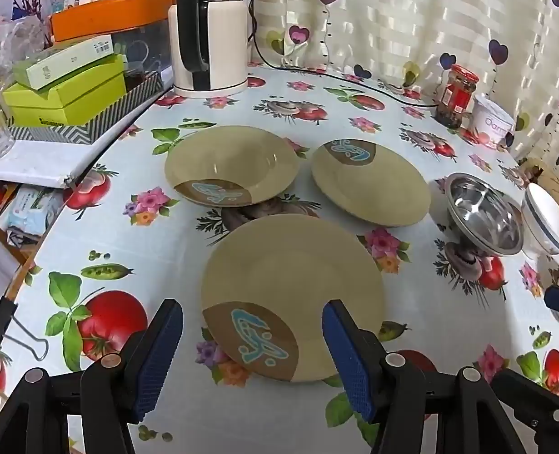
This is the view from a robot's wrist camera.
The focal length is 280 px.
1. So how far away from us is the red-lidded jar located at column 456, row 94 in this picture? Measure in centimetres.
43.9
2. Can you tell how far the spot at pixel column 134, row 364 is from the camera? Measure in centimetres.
6.7
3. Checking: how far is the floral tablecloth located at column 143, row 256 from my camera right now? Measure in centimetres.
23.3
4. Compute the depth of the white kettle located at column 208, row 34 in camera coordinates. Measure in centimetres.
35.9
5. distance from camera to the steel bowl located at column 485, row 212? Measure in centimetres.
30.0
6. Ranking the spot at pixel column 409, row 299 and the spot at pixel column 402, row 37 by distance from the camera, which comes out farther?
spot at pixel column 402, row 37
